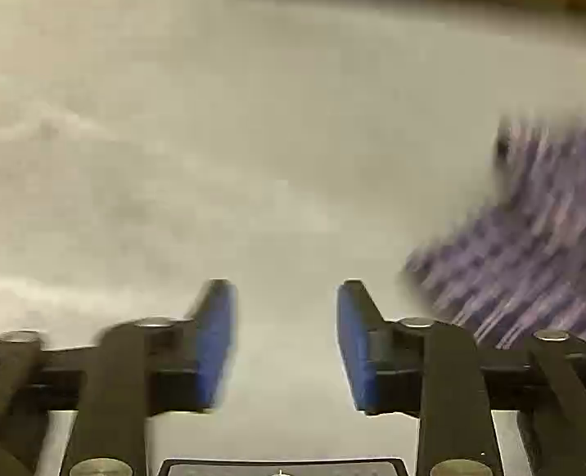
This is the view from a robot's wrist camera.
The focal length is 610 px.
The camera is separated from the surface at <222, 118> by 379 mm.
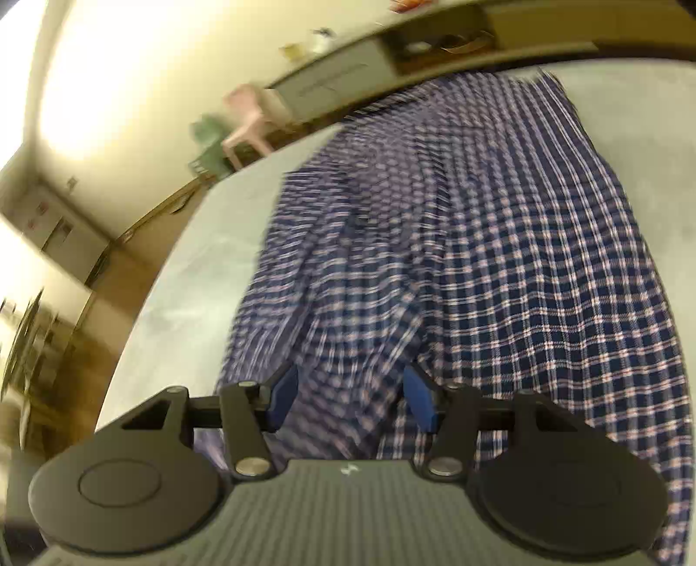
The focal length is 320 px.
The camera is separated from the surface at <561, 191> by 182 mm.
